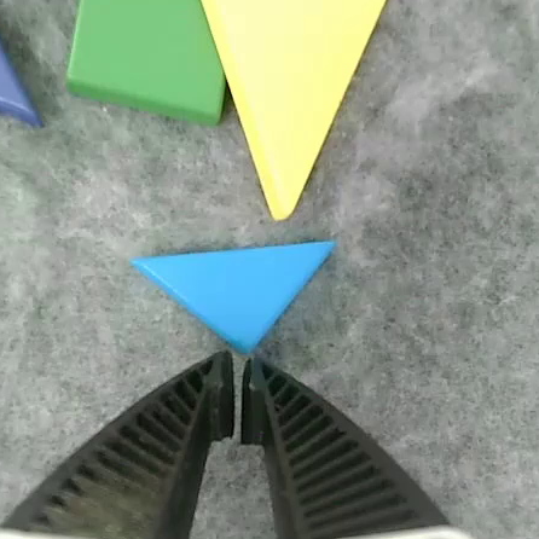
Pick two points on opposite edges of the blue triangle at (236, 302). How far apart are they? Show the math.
Real size: about 2.4 cm
Edges: (232, 249), (241, 353)
Apparent size = sqrt((241 - 232)^2 + (353 - 249)^2) = 104 px
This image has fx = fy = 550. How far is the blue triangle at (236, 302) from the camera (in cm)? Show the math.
Distance = focal length * real size / apparent size = 550 * 2.4 / 104 = 12.7 cm
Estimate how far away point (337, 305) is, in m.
0.137
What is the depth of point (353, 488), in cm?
8.7
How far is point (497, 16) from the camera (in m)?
0.146
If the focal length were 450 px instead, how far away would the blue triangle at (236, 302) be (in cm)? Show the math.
Distance = focal length * real size / apparent size = 450 * 2.4 / 104 = 10.4 cm
